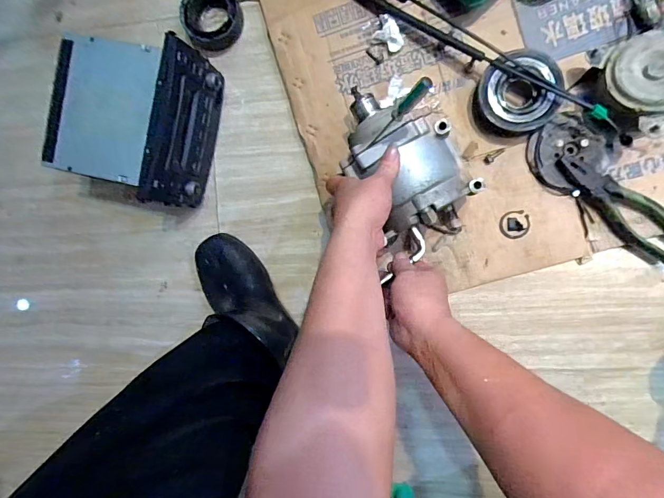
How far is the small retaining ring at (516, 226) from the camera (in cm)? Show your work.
Endpoints: (498, 224), (530, 224)
Actual span ≈ 4.4 cm
Span in pixels = 530 − 498 = 32 px
Focal length ≈ 400 px
Depth = focal length × actual span / span in pixels = 400 × 4.4 / 32 = 55.0 cm
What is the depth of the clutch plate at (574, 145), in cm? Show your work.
Endpoints: (539, 181), (606, 128)
Actual span ≈ 11.6 cm
Span in pixels = √((606 − 539)² + (181 − 128)²) = 85 px
Depth = focal length × actual span / span in pixels = 400 × 11.6 / 85 = 54.6 cm
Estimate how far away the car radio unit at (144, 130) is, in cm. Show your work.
Endpoints: (46, 120), (220, 120)
Actual span ≈ 25.3 cm
Span in pixels = 220 − 46 = 174 px
Depth = focal length × actual span / span in pixels = 400 × 25.3 / 174 = 58.2 cm
